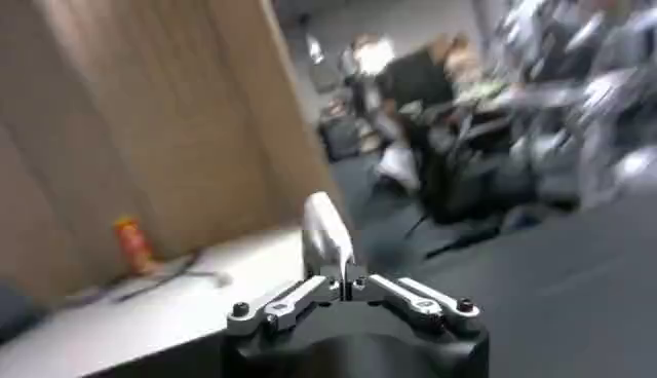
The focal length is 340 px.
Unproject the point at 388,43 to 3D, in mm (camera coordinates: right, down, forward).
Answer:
(1213, -2829, 6557)

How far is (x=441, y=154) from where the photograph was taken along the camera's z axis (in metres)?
1.645

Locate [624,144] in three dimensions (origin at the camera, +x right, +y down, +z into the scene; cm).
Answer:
(240.9, -36.4, 271.3)

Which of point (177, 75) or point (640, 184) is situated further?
point (640, 184)

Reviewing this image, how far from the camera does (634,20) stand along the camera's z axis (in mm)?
1685

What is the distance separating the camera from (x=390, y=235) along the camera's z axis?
2.773 meters

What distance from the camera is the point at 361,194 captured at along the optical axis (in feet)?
13.261

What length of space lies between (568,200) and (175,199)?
89.39 inches

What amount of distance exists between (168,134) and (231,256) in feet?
1.814

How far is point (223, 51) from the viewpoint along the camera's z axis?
124.9 cm

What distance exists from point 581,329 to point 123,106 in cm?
141.6

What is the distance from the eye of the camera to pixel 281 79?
0.976 meters

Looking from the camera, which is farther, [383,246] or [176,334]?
[383,246]

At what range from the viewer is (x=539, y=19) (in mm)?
2475

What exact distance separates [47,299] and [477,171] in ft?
6.294

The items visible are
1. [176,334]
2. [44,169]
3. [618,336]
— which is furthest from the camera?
[44,169]

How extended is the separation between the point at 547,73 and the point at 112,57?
6.939 ft

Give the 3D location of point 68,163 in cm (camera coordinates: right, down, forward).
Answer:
(-99.0, -9.8, 129.0)

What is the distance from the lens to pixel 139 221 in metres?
1.346

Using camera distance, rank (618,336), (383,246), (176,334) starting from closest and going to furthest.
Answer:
(618,336) → (176,334) → (383,246)

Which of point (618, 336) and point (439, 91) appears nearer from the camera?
point (618, 336)

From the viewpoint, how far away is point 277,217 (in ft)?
4.663

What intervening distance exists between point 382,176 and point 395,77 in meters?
1.799
